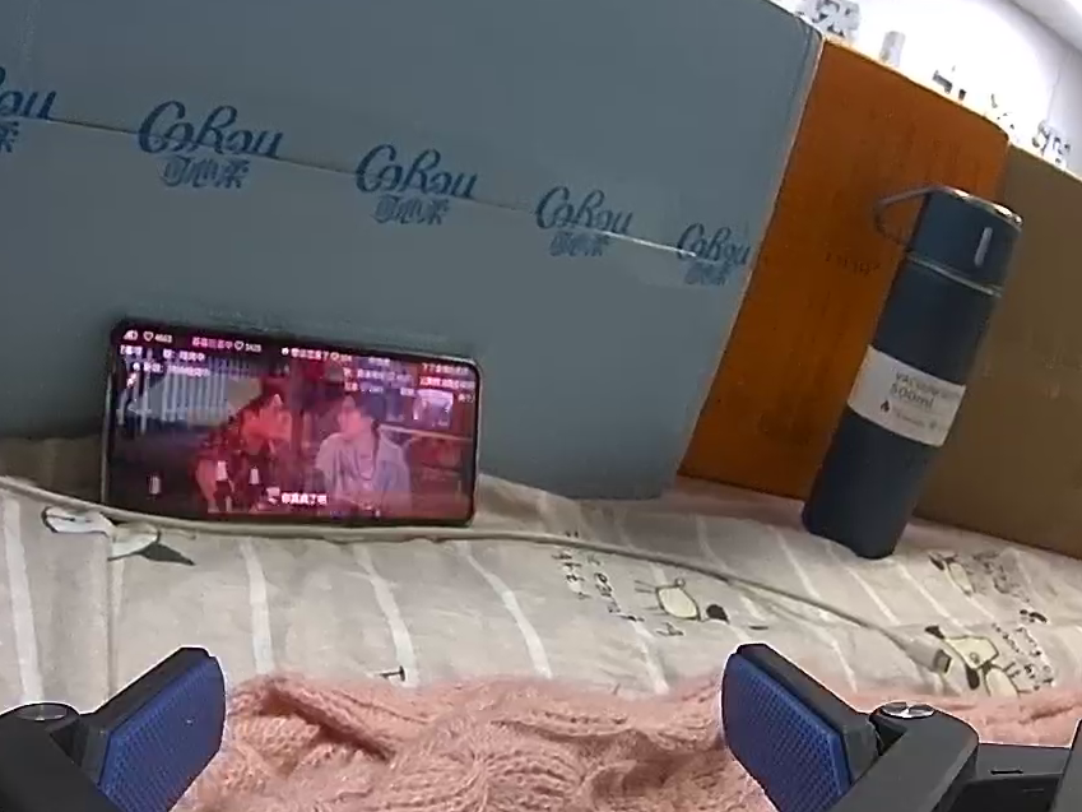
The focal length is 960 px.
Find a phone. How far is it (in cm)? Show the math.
Pixel: (221, 423)
Edges: (283, 521), (300, 341)
Apparent span = sqrt((300 - 283)^2 + (521 - 341)^2) = 181 px
Actual span ≈ 7.1 cm
Distance from the camera = focal length * actual span / apparent span = 960 * 7.1 / 181 = 37.7 cm
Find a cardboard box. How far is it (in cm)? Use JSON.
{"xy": [872, 137], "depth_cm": 52.6}
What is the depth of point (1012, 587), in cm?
54.7
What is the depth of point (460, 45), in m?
0.36
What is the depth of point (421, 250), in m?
0.39
